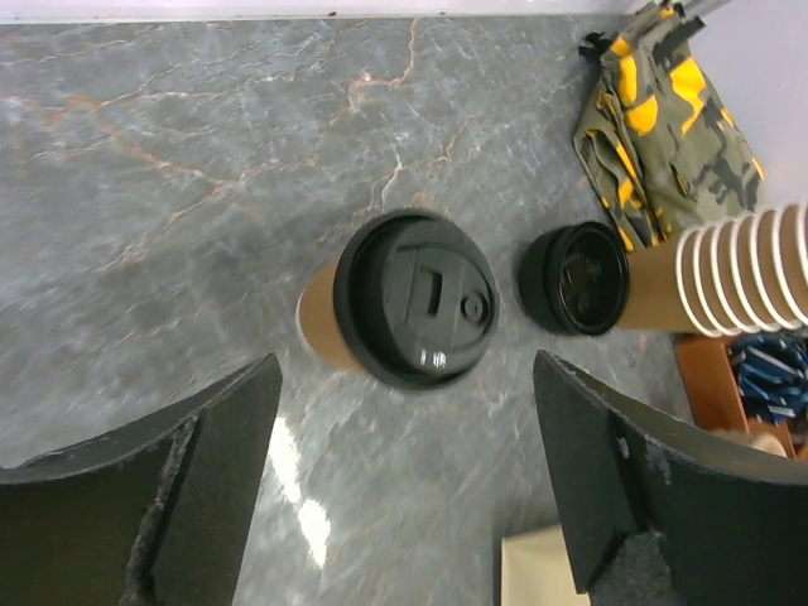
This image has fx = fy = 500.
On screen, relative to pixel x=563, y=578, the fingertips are higher.
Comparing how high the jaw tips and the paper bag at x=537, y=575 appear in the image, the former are higher.
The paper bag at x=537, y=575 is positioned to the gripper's right.
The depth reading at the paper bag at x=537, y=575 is 32.5cm.
